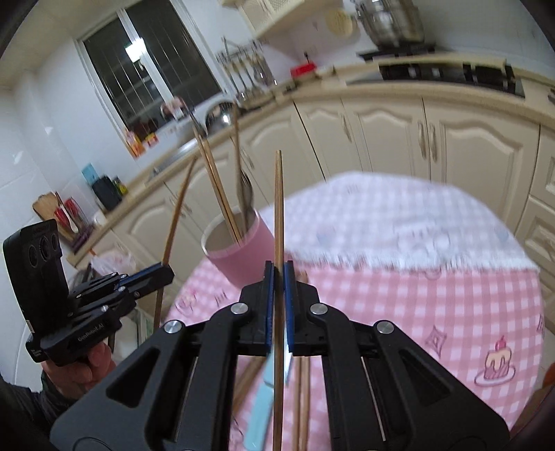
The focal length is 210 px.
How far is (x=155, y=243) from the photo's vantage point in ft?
3.586

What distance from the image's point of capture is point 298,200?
430 millimetres

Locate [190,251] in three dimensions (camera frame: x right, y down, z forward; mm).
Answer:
(-545, 233, 1222)

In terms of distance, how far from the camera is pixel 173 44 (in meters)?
1.161

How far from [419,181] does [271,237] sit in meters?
0.274

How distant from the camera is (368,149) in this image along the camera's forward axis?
0.898 metres

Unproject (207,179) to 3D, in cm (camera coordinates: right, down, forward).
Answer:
(-39.2, -18.4, 111.4)

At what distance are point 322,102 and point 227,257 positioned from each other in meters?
0.983

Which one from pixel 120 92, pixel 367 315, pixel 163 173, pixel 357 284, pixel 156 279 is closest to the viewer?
pixel 156 279

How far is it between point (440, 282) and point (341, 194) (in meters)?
0.238

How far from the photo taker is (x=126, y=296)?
131 mm

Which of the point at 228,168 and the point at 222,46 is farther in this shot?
the point at 222,46

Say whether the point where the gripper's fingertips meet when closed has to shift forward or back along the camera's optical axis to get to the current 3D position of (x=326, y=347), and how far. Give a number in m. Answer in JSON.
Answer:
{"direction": "back", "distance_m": 0.063}

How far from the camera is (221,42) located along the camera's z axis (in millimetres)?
1256

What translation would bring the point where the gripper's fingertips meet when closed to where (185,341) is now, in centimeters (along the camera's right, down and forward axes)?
(-3.6, 1.1, -6.6)

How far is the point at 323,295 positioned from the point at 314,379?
109 mm

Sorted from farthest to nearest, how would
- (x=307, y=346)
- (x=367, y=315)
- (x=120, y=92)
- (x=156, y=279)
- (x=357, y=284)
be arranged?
(x=120, y=92)
(x=357, y=284)
(x=367, y=315)
(x=156, y=279)
(x=307, y=346)

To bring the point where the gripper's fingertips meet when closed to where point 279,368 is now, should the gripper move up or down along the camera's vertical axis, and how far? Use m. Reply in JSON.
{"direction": "down", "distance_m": 0.054}

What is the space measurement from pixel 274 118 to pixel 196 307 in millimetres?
1097

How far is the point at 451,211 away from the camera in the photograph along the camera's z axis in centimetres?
23.9

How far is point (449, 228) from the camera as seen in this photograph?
224mm

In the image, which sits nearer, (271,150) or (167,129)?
(271,150)

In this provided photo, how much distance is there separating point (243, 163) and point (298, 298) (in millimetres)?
1149

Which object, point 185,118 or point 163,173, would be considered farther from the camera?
point 185,118

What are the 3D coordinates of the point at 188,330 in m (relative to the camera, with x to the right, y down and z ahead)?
(-0.036, 0.046, 0.070)

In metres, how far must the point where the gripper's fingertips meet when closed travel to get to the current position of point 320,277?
0.164

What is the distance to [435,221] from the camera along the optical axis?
243 mm
